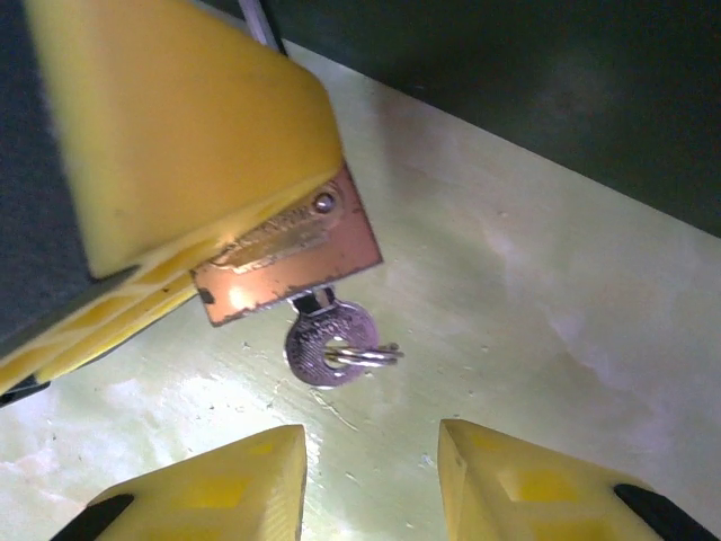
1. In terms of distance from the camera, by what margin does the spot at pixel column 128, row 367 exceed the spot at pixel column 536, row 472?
About 63 millimeters
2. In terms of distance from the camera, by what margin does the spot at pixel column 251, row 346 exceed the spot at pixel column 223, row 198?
About 76 millimeters
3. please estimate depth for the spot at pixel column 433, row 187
About 117 millimeters
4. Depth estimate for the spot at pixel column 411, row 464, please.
About 112 millimeters
